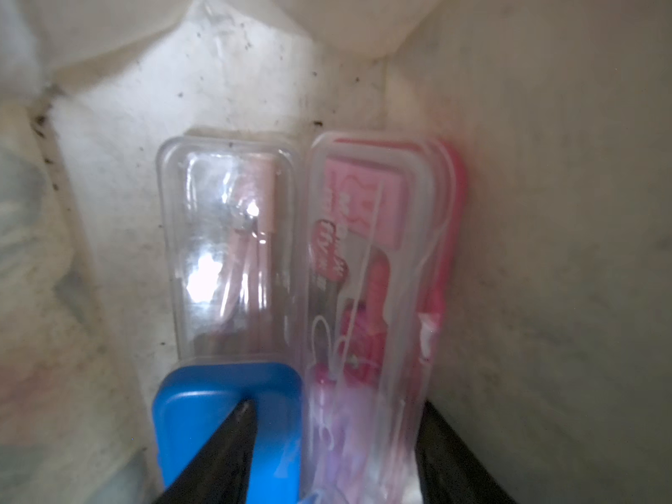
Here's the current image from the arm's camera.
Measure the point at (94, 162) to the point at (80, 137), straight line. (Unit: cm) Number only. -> 0.7
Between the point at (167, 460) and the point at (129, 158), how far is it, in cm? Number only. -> 9.3
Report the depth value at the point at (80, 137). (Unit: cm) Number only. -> 8.6
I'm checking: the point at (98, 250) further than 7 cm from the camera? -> yes
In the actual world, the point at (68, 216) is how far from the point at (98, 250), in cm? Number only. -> 1.3
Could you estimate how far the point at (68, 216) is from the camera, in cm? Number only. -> 9.2
